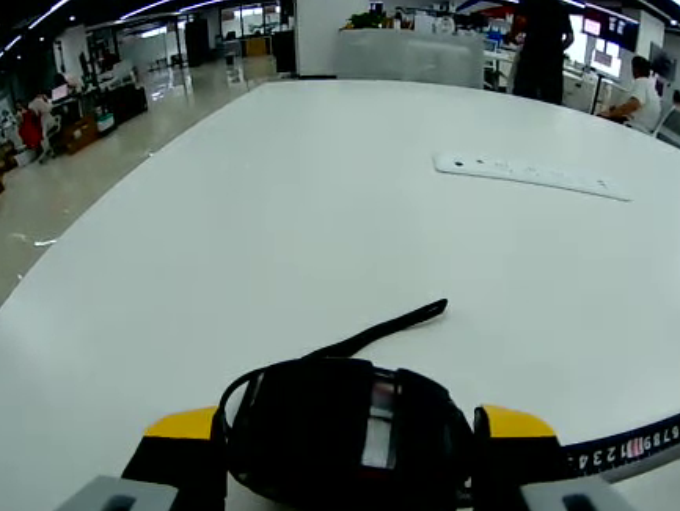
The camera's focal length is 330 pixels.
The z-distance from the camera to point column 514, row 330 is 20.8 centimeters.
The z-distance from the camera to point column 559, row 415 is 15.3 centimeters.
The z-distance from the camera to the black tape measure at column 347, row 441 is 8.4 centimeters.
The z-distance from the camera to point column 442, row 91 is 79.3 centimeters.
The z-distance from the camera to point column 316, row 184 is 38.0 centimeters.
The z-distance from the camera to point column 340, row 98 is 72.1 centimeters.
